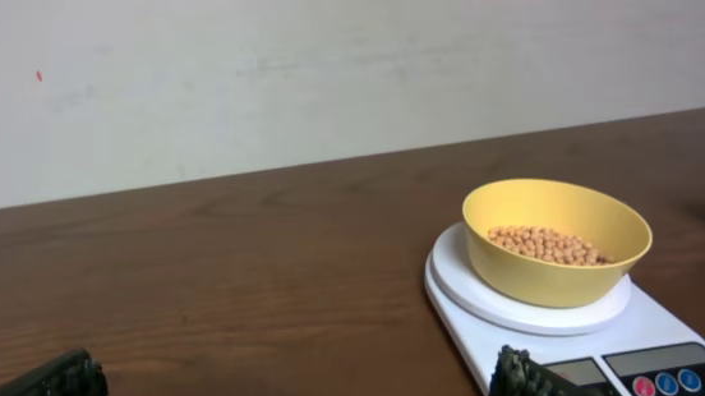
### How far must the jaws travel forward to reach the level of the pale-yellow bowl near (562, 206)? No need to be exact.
0.23 metres

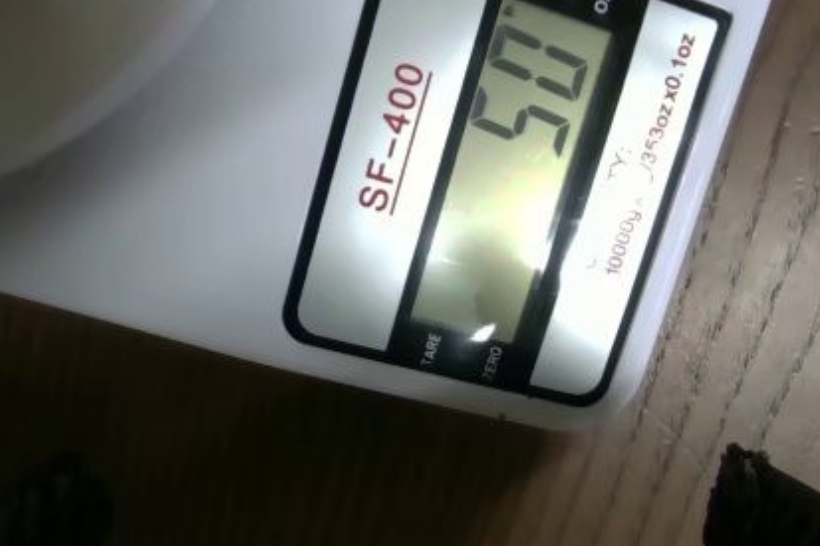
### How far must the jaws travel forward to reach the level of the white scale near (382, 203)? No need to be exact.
0.02 metres

